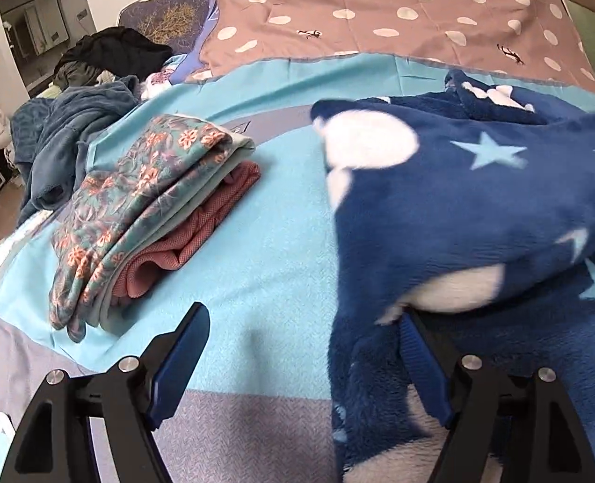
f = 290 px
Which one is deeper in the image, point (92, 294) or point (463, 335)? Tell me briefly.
The more distant is point (92, 294).
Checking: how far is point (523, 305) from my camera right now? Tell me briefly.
It's roughly 0.090 meters from the lens.
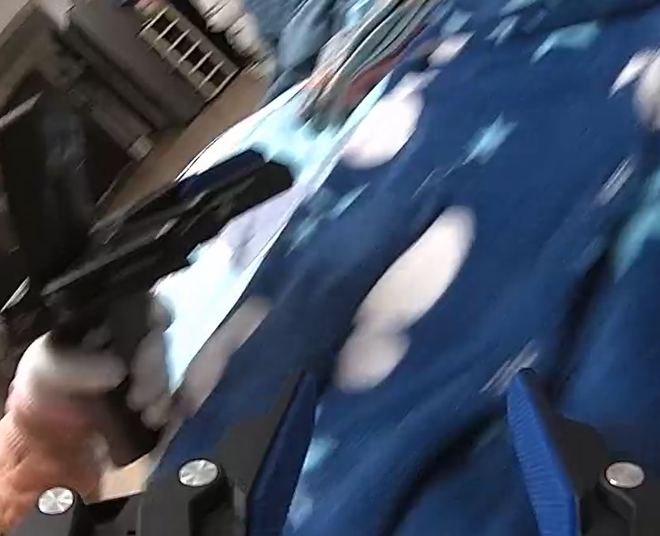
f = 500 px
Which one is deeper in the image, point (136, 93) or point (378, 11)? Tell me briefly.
The more distant is point (136, 93).
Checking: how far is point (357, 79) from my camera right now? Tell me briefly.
It's roughly 0.554 meters from the lens.
